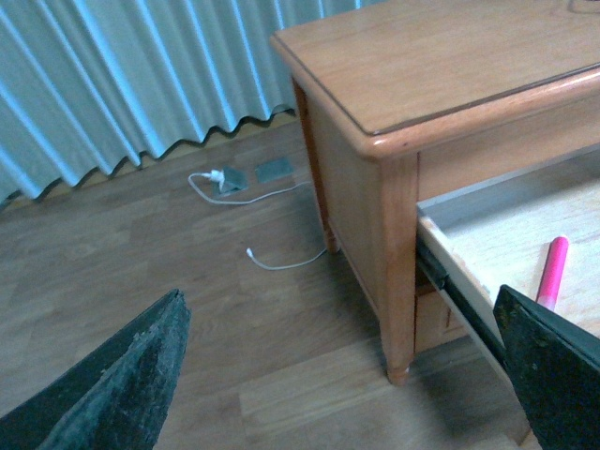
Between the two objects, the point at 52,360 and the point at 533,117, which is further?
the point at 52,360

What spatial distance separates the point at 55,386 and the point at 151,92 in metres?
1.463

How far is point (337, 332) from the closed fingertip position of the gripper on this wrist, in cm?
70.5

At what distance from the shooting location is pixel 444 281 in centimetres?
38.3

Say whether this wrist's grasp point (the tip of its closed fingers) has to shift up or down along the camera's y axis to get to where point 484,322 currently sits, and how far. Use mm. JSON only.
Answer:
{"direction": "down", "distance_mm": 66}

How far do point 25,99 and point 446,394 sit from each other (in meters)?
1.450

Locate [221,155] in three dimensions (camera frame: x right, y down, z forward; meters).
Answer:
(-0.296, -0.286, 1.419)

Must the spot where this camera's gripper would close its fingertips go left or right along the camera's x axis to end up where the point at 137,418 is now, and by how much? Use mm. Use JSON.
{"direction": "left", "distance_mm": 44}

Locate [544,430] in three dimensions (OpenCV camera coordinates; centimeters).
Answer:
(5.3, 4.4, 8.1)

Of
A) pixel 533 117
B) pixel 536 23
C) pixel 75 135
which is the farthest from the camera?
pixel 75 135

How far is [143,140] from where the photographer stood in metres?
1.408

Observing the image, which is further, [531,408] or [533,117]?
[533,117]

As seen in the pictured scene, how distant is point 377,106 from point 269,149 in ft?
3.538

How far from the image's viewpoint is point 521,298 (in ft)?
0.302

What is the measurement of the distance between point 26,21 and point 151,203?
0.623m

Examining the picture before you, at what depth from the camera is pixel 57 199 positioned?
4.603ft

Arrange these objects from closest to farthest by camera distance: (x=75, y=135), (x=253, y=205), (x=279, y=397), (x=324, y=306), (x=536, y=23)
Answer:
(x=536, y=23)
(x=279, y=397)
(x=324, y=306)
(x=253, y=205)
(x=75, y=135)

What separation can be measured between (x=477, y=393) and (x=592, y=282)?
32.2 cm

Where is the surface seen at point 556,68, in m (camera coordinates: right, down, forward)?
(0.226, -0.142, 0.326)

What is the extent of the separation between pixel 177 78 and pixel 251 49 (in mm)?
282

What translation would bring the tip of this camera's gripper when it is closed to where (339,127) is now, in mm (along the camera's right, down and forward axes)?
(26, -112, 240)

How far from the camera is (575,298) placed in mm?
386

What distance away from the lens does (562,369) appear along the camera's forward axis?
2.96 inches

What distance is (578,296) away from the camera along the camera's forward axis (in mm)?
387

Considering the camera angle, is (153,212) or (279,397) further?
(153,212)

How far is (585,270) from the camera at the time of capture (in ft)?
1.336

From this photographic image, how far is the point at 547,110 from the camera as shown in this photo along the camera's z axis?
12.81 inches
